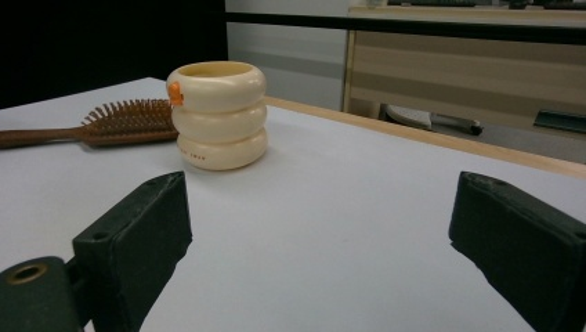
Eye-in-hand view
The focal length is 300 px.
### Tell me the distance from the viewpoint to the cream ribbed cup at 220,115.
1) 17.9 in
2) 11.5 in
2

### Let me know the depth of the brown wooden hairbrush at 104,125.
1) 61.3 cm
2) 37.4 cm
2

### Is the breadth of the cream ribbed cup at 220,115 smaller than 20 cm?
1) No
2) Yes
2

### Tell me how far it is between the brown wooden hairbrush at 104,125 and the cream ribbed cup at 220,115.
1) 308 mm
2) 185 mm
2

